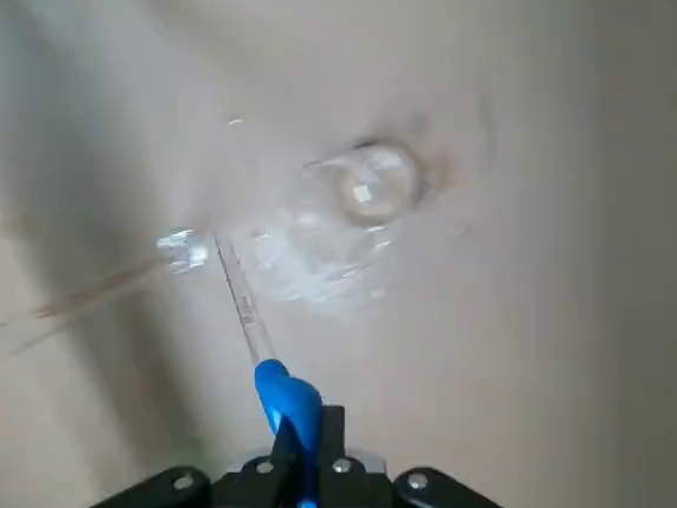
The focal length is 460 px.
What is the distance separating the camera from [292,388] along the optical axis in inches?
5.60

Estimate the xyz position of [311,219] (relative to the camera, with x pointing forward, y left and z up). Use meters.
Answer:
(0.517, 0.031, 0.038)

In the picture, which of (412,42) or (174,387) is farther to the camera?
(174,387)

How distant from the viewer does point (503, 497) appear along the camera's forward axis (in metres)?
0.551

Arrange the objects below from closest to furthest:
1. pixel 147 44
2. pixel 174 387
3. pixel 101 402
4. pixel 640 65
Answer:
pixel 640 65
pixel 147 44
pixel 174 387
pixel 101 402

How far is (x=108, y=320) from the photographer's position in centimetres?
69.7

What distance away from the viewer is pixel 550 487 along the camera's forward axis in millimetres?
523

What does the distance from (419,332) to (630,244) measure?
0.737 feet

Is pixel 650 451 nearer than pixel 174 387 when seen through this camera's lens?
Yes

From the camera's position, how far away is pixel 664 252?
15.86 inches

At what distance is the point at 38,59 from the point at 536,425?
74.3cm

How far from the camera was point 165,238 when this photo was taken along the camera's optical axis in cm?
60.2

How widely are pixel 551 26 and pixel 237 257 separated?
0.405m

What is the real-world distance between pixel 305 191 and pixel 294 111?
84 mm

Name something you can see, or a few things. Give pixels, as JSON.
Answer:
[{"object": "pipette", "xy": [262, 354]}]

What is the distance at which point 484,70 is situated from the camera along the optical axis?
0.406 meters

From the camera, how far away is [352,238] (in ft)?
1.661

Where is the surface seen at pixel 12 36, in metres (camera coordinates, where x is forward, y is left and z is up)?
(0.582, 0.408, 0.273)
